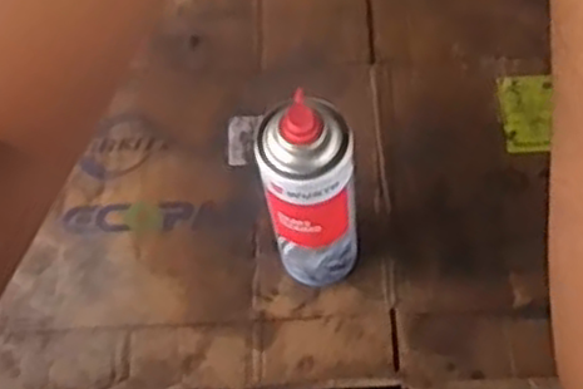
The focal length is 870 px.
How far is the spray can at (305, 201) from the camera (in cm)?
65.0
